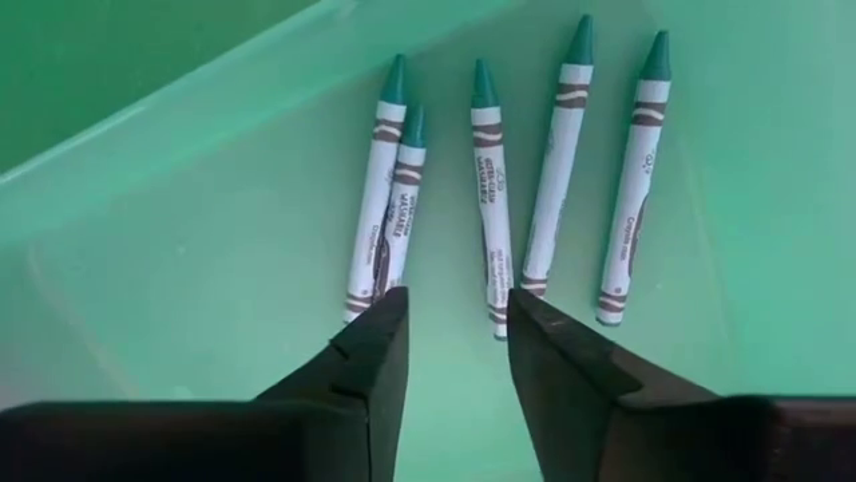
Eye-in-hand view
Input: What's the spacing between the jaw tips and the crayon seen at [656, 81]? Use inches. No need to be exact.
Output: roughly 3 inches
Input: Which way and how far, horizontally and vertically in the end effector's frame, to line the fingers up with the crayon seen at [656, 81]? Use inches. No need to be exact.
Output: right 2 inches and up 2 inches
